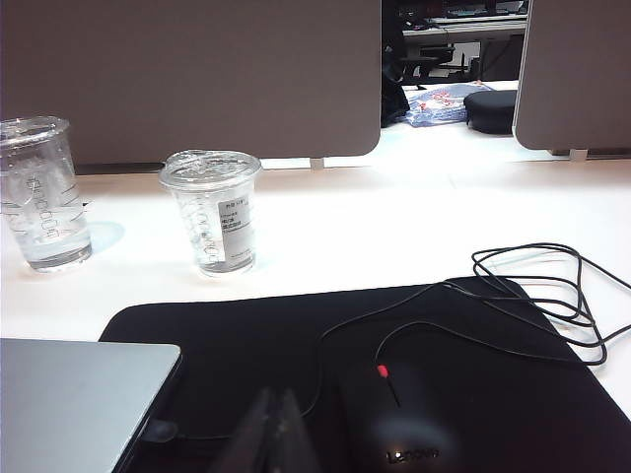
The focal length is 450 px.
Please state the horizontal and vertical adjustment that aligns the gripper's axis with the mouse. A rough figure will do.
Right 49 millimetres and down 134 millimetres

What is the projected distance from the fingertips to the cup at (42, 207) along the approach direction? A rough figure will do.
Approximately 325 millimetres

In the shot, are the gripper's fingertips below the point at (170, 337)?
Yes

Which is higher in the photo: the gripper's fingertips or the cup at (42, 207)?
The cup at (42, 207)

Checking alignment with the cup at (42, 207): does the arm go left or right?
Left

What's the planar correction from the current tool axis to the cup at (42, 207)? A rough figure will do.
Left 272 millimetres and down 127 millimetres

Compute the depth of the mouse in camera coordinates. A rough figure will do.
Approximately 240 millimetres

